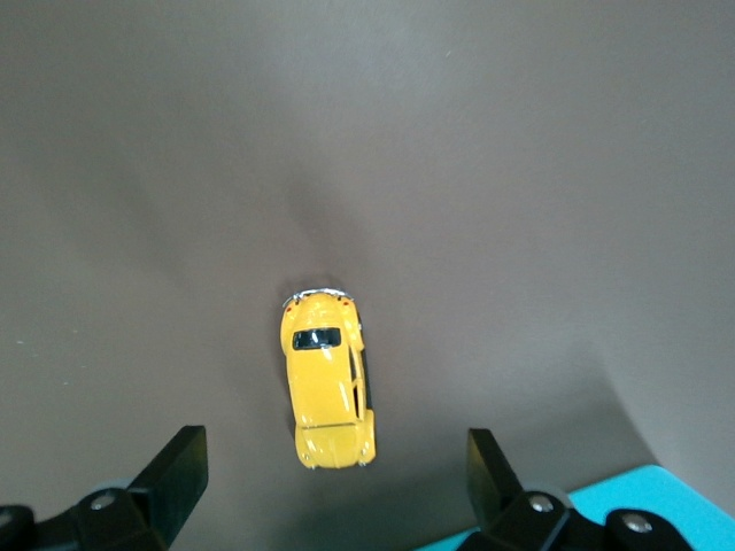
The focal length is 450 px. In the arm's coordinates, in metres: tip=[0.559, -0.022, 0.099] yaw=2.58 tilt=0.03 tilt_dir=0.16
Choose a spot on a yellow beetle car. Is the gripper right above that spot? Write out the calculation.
Yellow beetle car: pixel (323, 344)
Spot straight below the gripper: (352, 368)
Error right in the picture ≈ -0.016 m
Error up in the picture ≈ 0.014 m
Picture right, in the arm's axes = (cos(yaw), sin(yaw)) = (cos(2.58), sin(2.58)) = (-0.846, 0.533)
Picture up, in the arm's axes = (-sin(yaw), cos(yaw)) = (-0.533, -0.846)
Move = error right · picture right + error up · picture up = -0.016 · (-0.846, 0.533) + 0.014 · (-0.533, -0.846) = (0.006, -0.020) m
Goal = tip + move = (0.559, -0.022) + (0.006, -0.020) = (0.565, -0.042) m
Distance to move = √(0.006² + (-0.020)²) = 0.021 m
Lined up (within 0.02 m)? 0.021 ≥ 0.02, so no
